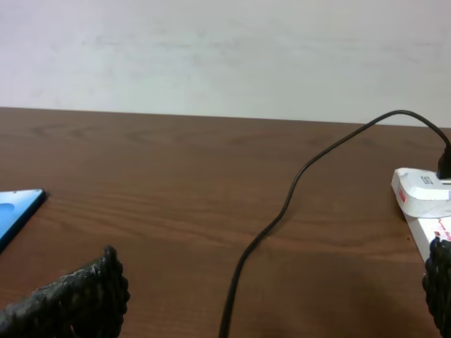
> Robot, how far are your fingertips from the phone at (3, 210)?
417 millimetres.
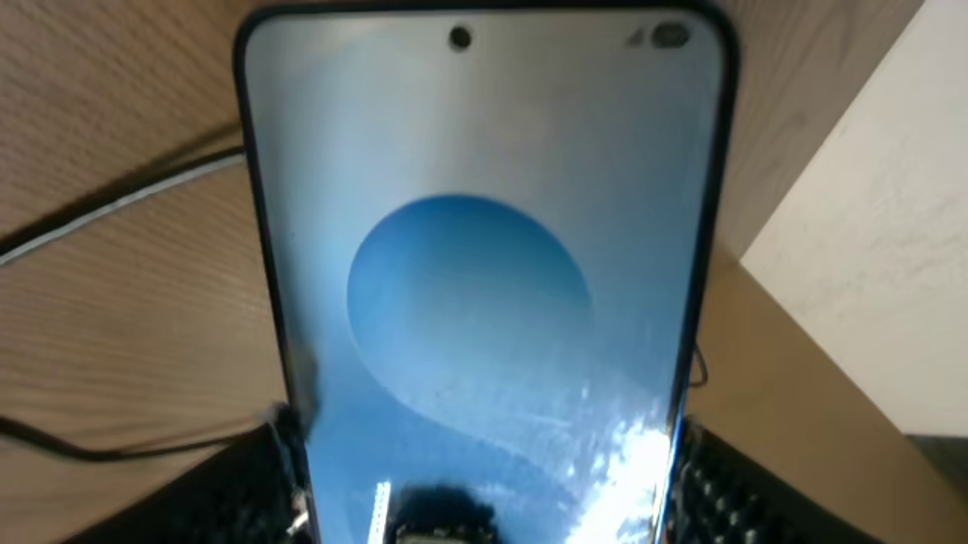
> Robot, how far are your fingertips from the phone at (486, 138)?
58 millimetres.
